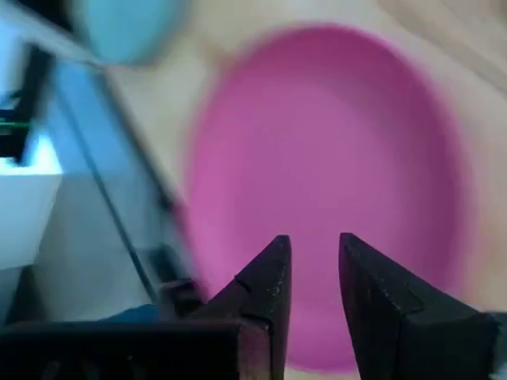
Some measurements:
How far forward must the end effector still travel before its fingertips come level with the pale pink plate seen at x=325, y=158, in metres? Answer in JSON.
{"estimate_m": 0.110}
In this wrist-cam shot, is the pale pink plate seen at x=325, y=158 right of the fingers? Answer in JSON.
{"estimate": true}
